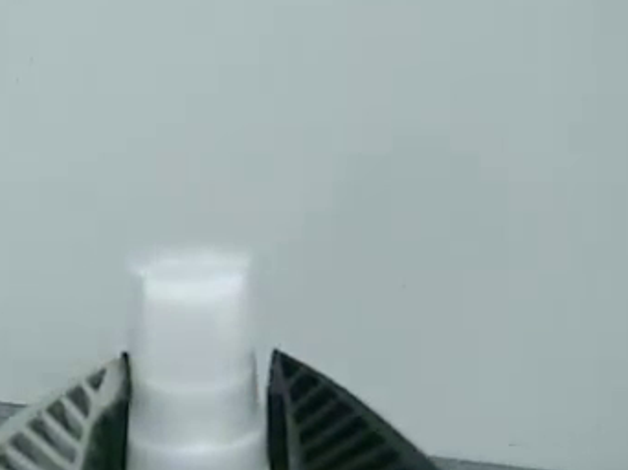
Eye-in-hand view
- Range to point (x=382, y=103)?
[A] 49.5 centimeters
[B] 73.1 centimeters
- [A] 49.5 centimeters
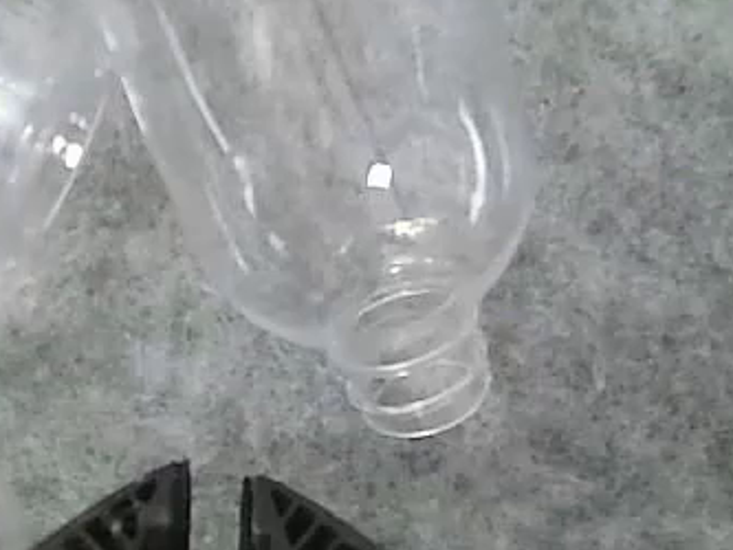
- Range to point (x=324, y=306)?
[A] 15.6 centimeters
[B] 7.7 centimeters
- [A] 15.6 centimeters
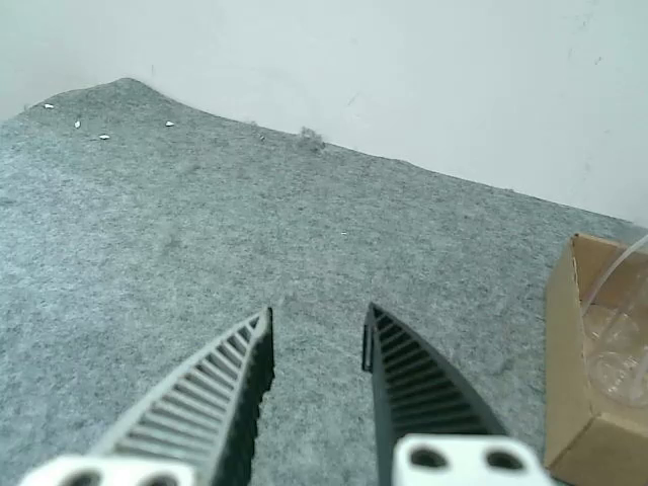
- Range to point (x=611, y=20)?
[A] 50.1 centimeters
[B] 35.5 centimeters
- [B] 35.5 centimeters
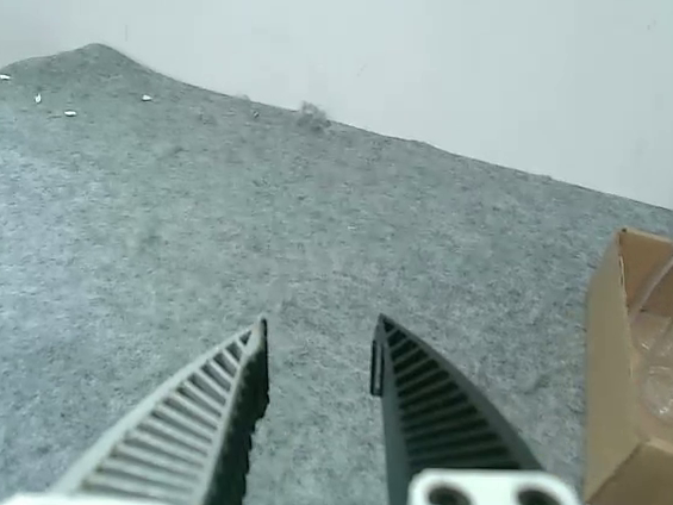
- Range to point (x=2, y=124)?
[A] 23.3 centimeters
[B] 40.7 centimeters
- [B] 40.7 centimeters
